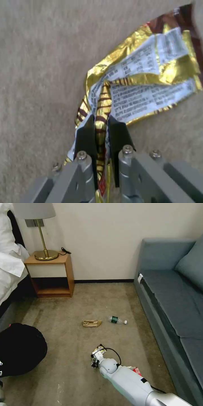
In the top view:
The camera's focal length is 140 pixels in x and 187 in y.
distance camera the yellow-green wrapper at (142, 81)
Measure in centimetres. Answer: 14.7 centimetres
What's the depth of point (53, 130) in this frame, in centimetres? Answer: 12.9 centimetres
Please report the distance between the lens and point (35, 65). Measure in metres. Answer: 0.147 metres
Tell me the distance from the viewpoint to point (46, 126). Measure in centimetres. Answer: 13.0 centimetres
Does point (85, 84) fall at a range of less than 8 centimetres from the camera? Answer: No
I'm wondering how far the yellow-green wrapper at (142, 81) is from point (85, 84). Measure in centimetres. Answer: 5.9 centimetres
